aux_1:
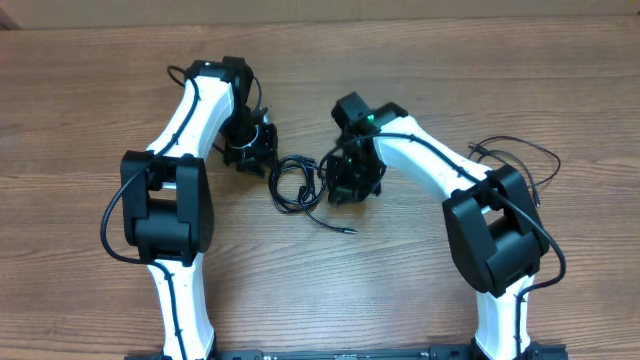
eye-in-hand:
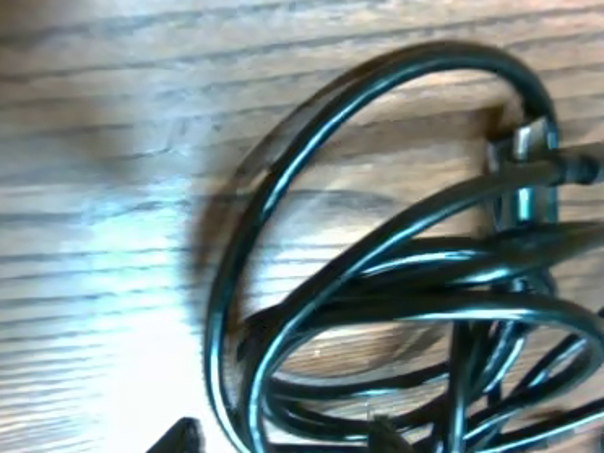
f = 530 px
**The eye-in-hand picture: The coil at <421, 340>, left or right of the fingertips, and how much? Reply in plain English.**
The side-to-side move that centers the gripper on the coil at <421, 340> is 4.2 cm right.

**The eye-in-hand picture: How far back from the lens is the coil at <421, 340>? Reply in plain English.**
The coil at <421, 340> sits 16.7 cm from the camera.

